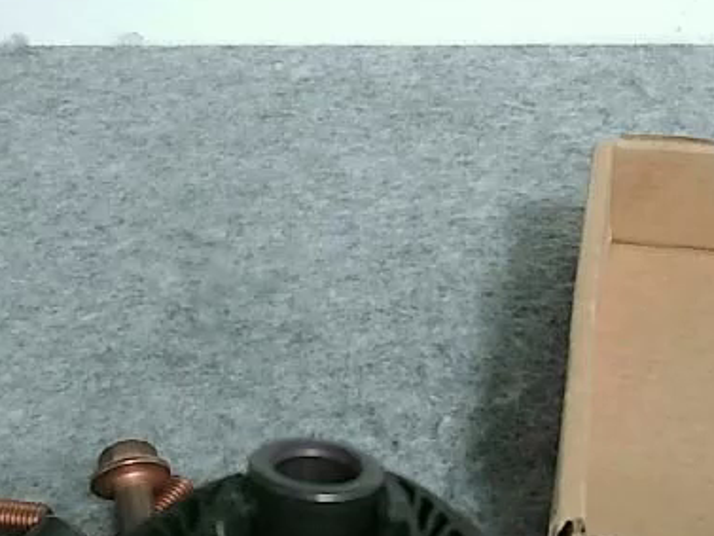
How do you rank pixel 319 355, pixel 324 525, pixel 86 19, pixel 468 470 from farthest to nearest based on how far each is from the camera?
pixel 86 19
pixel 319 355
pixel 468 470
pixel 324 525

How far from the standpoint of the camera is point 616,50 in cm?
41.2

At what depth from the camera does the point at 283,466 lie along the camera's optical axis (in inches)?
4.91

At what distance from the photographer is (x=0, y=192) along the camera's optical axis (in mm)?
354

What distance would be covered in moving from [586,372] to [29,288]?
0.200 meters

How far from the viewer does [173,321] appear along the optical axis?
286 millimetres

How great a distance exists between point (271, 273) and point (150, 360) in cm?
5.5

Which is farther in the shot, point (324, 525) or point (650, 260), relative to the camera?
point (650, 260)

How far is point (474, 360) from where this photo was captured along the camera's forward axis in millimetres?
264

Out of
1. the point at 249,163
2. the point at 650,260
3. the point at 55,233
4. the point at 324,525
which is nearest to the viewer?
the point at 324,525

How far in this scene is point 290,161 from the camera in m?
0.359

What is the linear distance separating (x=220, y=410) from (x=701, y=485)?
13.6 centimetres

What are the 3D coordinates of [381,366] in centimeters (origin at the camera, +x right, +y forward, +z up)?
(0.8, 26.4, -3.1)

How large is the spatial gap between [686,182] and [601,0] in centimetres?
16.8

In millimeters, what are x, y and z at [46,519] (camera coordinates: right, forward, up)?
(-79, 213, -64)

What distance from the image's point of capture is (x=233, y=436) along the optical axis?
0.246m

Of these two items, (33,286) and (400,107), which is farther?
(400,107)

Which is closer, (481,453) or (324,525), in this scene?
(324,525)

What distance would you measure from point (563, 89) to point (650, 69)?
44 mm

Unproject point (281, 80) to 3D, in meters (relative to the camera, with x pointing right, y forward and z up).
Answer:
(-0.036, 0.413, 0.088)

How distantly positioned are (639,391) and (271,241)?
14.1 cm

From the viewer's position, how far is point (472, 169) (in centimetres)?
34.5

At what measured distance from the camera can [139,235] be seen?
1.064 feet
